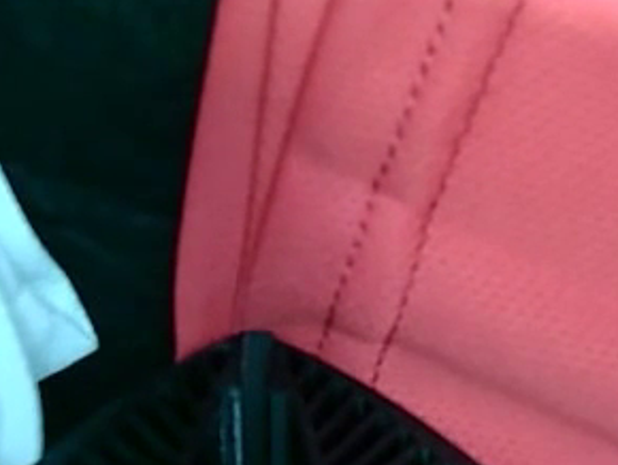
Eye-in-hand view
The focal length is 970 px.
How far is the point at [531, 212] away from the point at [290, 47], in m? 0.039
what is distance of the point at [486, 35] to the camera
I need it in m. 0.120
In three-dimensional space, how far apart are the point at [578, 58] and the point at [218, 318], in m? 0.058
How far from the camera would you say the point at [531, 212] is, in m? 0.128
